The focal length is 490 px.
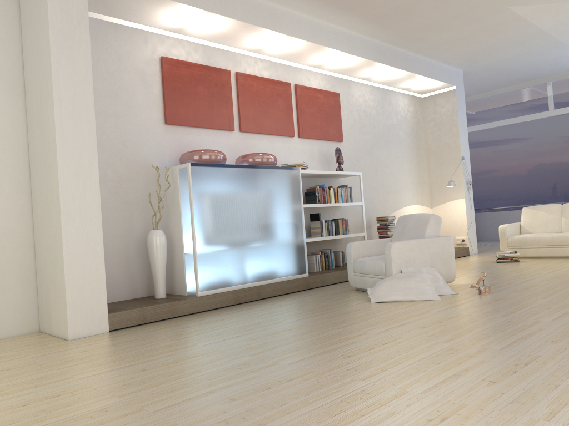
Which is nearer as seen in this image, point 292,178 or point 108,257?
point 108,257

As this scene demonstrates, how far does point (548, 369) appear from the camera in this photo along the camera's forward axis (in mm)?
2531

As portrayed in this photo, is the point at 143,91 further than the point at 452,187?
No

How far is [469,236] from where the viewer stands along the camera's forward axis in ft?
30.6

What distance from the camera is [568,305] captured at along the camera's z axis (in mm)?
4066

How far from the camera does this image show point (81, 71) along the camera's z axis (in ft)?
14.3

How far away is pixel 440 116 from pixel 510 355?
7501 millimetres

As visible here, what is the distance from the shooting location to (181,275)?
529 cm

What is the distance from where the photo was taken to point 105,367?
3.20 m

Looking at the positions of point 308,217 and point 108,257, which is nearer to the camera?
point 108,257

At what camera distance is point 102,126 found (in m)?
5.21

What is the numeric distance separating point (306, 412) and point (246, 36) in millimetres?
5105

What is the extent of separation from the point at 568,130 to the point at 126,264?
14733 millimetres

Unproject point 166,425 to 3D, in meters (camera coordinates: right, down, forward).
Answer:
(-0.52, 0.93, 2.16)

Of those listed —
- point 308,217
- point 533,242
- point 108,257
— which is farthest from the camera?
point 533,242

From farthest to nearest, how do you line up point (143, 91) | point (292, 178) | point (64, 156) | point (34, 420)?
point (292, 178) > point (143, 91) > point (64, 156) > point (34, 420)

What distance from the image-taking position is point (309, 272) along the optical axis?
6.72 meters

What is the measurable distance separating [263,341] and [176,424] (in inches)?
58.2

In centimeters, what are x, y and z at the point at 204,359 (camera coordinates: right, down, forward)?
(-52, 96, 321)

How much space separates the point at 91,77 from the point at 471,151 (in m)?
13.4

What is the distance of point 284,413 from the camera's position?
2197mm

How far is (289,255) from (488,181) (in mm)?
11393

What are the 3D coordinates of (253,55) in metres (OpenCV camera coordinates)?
(-0.43, -2.17, 6.76)
